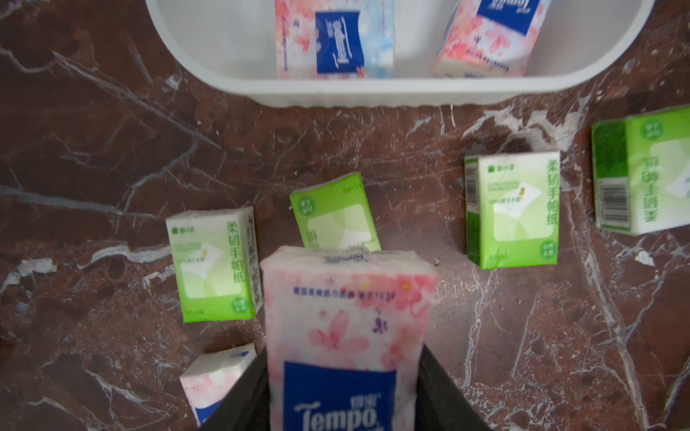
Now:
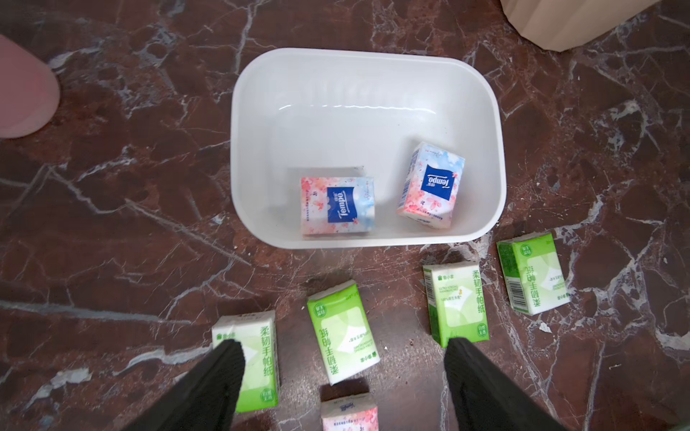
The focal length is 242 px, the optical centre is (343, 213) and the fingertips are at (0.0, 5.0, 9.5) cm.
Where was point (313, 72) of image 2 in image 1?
out of view
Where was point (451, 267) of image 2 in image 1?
[512, 155]
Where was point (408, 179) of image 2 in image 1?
[455, 6]
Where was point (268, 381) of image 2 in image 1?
[240, 290]
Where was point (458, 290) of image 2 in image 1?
[519, 188]
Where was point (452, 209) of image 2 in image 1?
[528, 54]
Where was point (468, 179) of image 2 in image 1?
[565, 6]
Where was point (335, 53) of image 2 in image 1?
out of view
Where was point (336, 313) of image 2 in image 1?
[329, 211]
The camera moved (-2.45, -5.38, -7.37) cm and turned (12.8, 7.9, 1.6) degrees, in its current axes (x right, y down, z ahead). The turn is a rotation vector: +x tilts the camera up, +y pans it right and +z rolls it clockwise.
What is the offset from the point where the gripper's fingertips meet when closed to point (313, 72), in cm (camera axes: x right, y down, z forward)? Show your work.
Same point in image 1: out of view, so can't triangulate
Estimated depth ≈ 22.0 cm
Right of the camera ≈ -2.8 cm
Down from the camera ≈ -12.1 cm
Offset = (right, down, depth) − fingertips = (-2.8, -12.1, 22.0) − (0.0, 5.0, 9.5) = (-2.8, -17.1, 12.5) cm
Would the fingertips close on that exact spot? no
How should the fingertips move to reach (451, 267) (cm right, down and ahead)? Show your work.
Same point in image 1: (512, 155)
Lens distortion: small, but non-square pixels can throw off triangulation
Estimated depth ≈ 25.1 cm
Right of the camera ≈ 11.2 cm
Down from the camera ≈ 5.2 cm
Offset = (right, down, depth) − fingertips = (11.2, 5.2, 25.1) − (0.0, 5.0, 9.5) = (11.2, 0.2, 15.6) cm
Would the fingertips close on that exact spot? no
